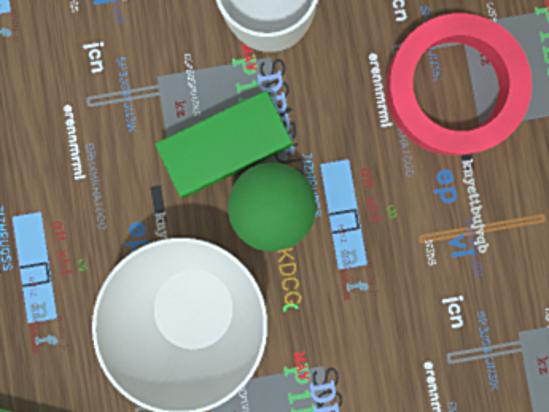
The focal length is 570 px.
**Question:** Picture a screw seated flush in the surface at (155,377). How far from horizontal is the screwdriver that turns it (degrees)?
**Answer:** around 27°

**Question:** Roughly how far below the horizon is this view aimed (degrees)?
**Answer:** around 87°

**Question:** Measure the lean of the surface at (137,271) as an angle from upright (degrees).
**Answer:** around 26°

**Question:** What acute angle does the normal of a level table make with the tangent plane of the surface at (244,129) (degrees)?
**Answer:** around 90°

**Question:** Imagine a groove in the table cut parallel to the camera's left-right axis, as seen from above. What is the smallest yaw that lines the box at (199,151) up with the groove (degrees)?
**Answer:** around 26°

